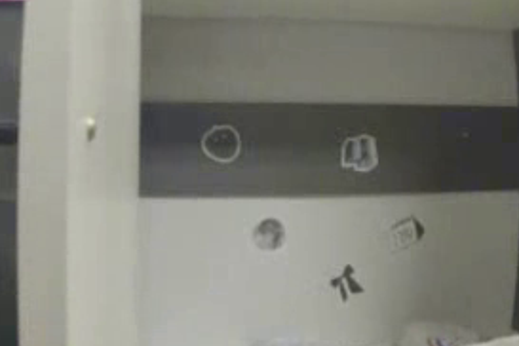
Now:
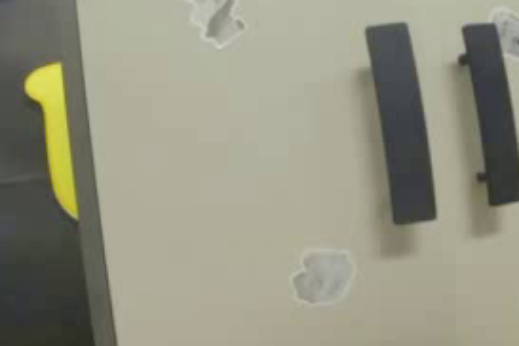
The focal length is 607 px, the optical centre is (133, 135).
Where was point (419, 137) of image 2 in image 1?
moved
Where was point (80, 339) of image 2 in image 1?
out of view
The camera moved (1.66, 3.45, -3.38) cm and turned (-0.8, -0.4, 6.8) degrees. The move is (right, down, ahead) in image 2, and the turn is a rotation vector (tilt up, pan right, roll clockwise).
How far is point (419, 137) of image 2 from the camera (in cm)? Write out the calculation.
Same point in image 1: it moved, so can't triangulate
Depth ≈ 43.1 cm
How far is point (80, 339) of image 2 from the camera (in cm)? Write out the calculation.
Same point in image 1: out of view, so can't triangulate
Depth ≈ 107.3 cm
